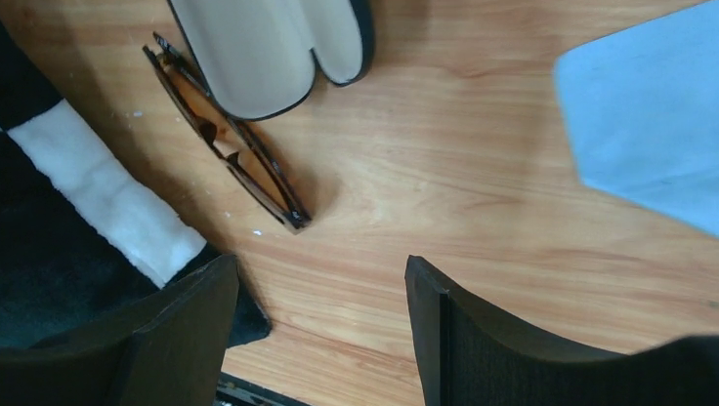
Prompt: Determine the additional camera distance of point (60,82) over point (215,79). Report lengths in centimeters. Round it.
Response: Something like 11 centimeters.

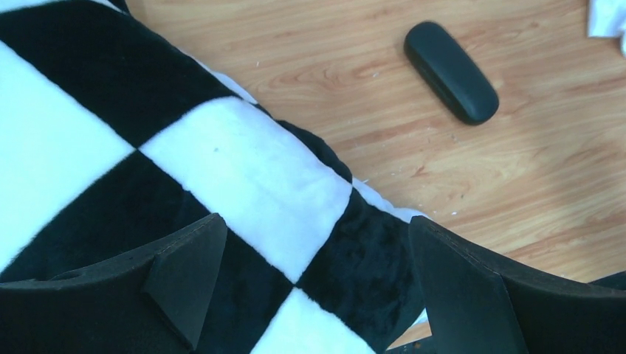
Prompt: Determine the additional camera distance of the large black-and-white checkered pillow at (148,169) over point (84,279). Report lengths in centimeters. Round it.
Response: Something like 15 centimeters.

